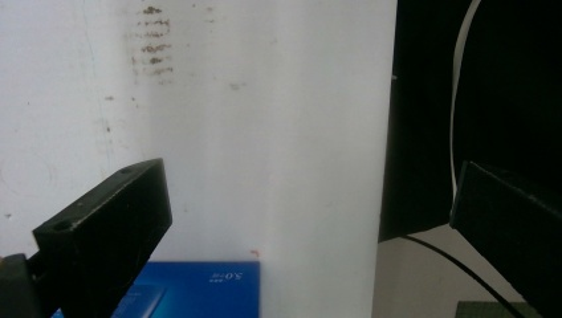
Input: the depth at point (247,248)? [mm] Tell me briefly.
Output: The estimated depth of point (247,248) from the camera is 330mm.
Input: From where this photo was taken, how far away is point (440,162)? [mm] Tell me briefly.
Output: The range from the camera to point (440,162) is 398mm.
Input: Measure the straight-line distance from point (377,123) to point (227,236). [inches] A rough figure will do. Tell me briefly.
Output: A string stretched from point (377,123) to point (227,236) would measure 8in.
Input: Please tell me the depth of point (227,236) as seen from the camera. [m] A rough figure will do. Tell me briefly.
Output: Looking through the camera, point (227,236) is about 0.33m away.
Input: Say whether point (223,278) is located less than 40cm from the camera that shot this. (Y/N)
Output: Y
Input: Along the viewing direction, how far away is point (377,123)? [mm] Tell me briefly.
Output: In camera coordinates, point (377,123) has a depth of 306mm.
